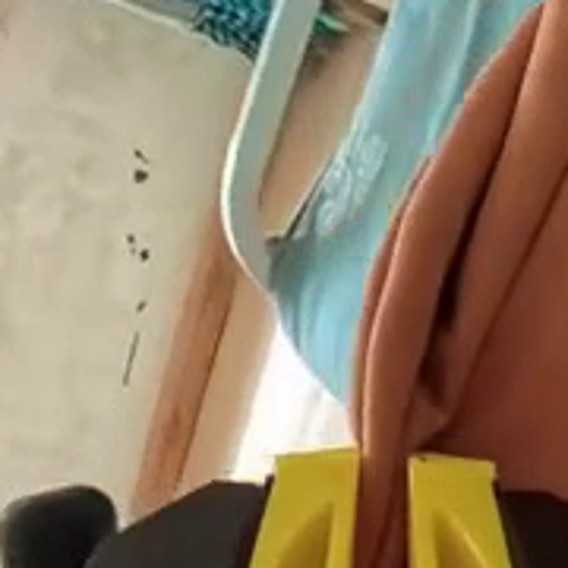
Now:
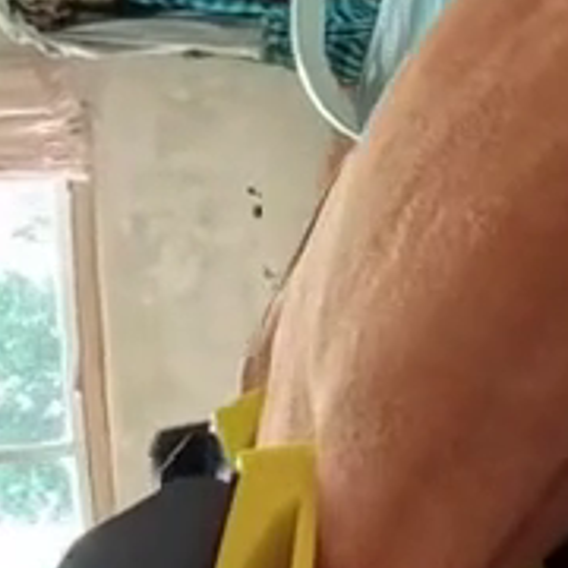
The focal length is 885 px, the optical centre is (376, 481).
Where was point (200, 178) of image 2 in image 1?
[90, 127]
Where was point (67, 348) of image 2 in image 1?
out of view
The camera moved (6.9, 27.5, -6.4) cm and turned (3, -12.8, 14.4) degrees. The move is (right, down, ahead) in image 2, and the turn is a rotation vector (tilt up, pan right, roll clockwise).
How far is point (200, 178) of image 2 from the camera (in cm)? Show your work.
Match in image 1: (90, 127)
Lens distortion: too large to triangulate
Depth ~ 334.7 cm
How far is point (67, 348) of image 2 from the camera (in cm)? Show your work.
Match in image 1: out of view, so can't triangulate
Depth ~ 354.4 cm
